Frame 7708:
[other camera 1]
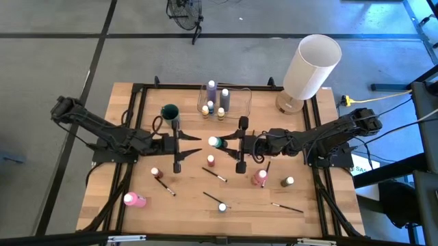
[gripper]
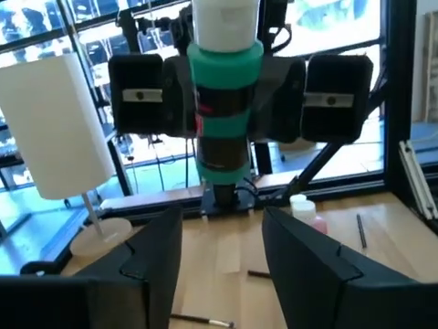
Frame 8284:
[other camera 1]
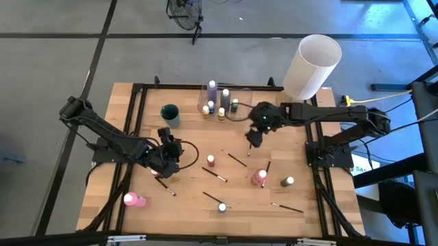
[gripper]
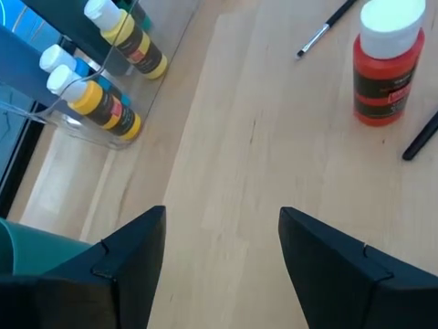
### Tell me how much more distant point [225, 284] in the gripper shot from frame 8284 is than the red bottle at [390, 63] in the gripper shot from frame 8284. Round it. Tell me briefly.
About 0.07 m.

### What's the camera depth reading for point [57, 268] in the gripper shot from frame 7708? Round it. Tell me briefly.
Close to 0.59 m.

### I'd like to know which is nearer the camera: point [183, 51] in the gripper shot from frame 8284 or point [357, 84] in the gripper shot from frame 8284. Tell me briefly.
That's point [357, 84] in the gripper shot from frame 8284.

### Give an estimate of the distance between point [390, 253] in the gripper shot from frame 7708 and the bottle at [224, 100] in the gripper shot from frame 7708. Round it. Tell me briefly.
I'd say 0.49 m.

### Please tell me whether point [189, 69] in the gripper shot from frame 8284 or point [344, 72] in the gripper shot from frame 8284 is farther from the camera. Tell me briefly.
Point [189, 69] in the gripper shot from frame 8284 is the farther one.

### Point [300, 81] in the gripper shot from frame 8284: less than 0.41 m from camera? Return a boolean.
true

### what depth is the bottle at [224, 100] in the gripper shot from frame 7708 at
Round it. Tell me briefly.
0.13 m from the camera.

